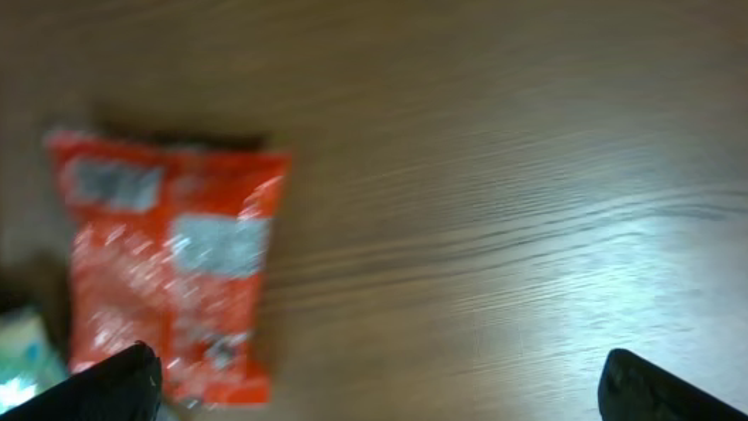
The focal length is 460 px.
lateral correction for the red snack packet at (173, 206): left
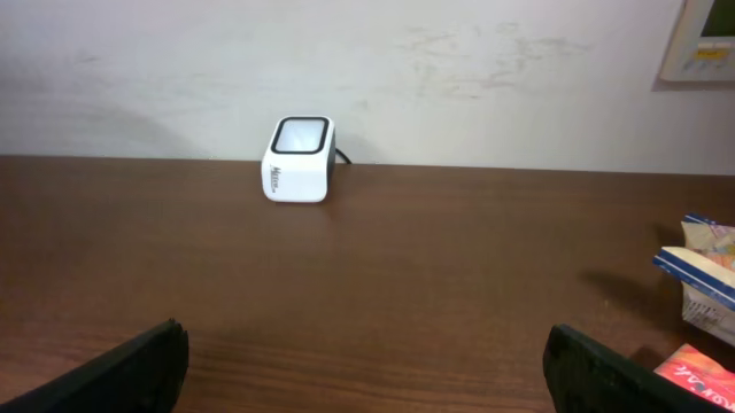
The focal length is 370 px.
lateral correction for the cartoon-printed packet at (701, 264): right
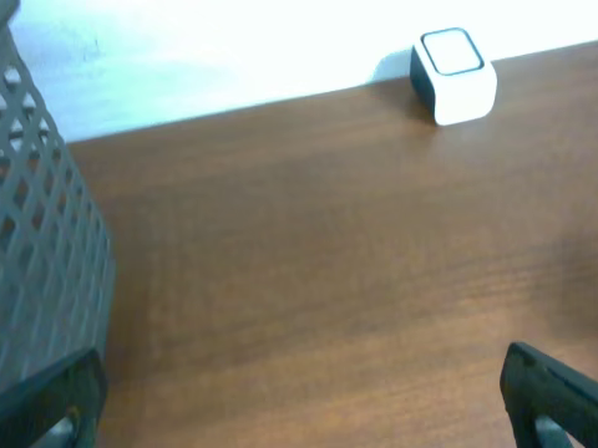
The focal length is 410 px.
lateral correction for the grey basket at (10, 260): left
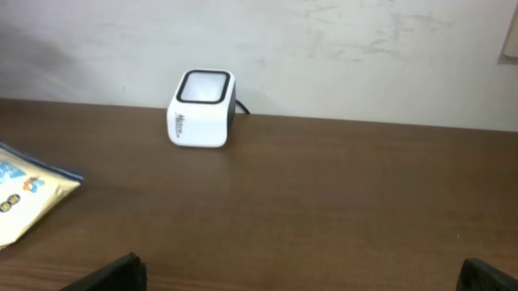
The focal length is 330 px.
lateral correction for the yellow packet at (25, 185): left
